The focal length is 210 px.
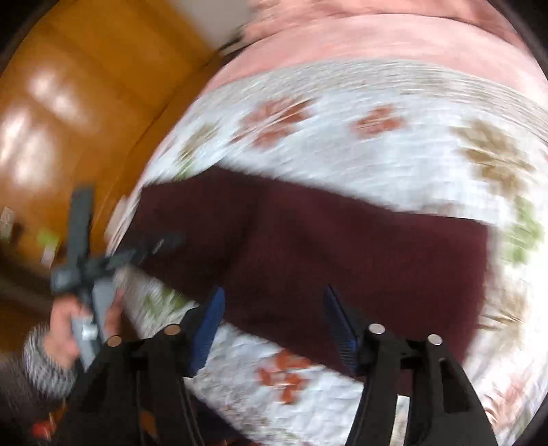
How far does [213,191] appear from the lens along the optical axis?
12.78 inches

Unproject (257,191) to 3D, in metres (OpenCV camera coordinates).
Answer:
(-0.023, -0.057, 0.278)

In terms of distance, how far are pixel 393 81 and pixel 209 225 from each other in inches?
15.86

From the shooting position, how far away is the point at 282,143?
0.302 meters

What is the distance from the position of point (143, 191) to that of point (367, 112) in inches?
21.66

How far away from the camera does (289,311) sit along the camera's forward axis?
203 mm

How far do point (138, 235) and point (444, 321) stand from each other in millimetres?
543

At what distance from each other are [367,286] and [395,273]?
0.098 ft

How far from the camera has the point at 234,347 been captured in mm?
215

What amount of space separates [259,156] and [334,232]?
180 millimetres

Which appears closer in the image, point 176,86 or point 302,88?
point 302,88

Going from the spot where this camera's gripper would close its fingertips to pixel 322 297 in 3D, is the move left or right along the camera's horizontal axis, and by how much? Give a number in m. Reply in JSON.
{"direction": "right", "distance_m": 0.045}

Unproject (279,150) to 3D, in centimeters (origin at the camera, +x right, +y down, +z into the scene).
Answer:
(0.8, -12.6, 29.9)

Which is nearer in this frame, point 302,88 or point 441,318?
point 441,318

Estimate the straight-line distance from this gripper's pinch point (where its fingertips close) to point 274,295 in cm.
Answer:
9.0

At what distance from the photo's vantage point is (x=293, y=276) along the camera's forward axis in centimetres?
21.3

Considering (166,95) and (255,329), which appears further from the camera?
(166,95)

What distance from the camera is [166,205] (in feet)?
1.269

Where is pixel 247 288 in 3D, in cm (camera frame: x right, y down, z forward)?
(-3.0, 6.2, 23.2)

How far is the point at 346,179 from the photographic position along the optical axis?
0.760ft

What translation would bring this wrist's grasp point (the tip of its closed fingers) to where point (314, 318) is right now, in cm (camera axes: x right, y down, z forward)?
(3.8, 4.5, 6.0)

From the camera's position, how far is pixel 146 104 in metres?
1.224

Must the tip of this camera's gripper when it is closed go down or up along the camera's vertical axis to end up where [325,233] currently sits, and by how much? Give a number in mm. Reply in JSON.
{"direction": "up", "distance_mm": 37}

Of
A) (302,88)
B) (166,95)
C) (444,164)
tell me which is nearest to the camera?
(444,164)

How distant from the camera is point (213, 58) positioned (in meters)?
1.515

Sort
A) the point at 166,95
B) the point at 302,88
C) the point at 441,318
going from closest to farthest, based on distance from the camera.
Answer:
1. the point at 441,318
2. the point at 302,88
3. the point at 166,95

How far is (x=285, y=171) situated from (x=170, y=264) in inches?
9.17
